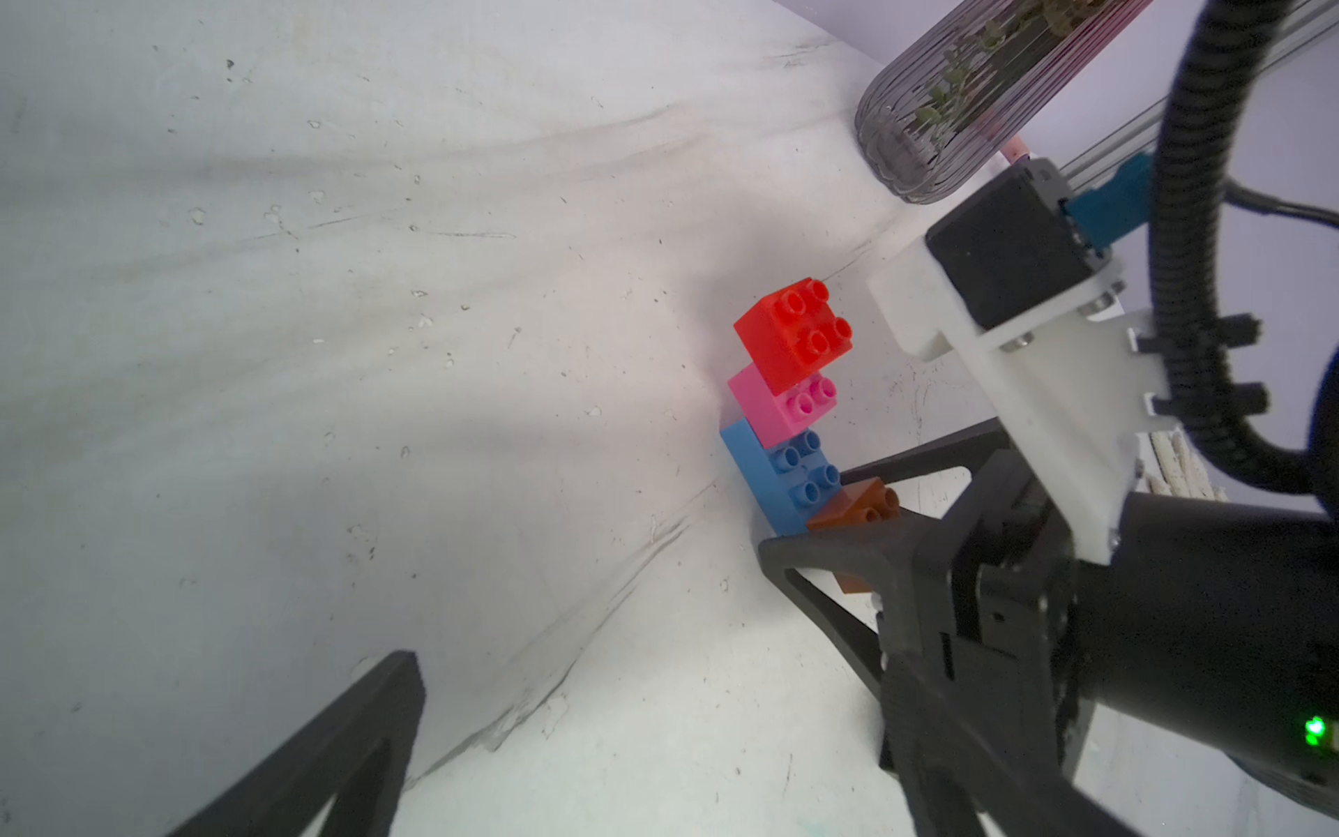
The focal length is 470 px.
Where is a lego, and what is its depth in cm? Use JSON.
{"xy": [792, 333], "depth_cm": 17.1}
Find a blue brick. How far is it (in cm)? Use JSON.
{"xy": [792, 478], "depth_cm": 19.8}
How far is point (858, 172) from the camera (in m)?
0.356
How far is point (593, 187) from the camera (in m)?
0.227
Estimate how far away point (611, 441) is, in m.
0.187
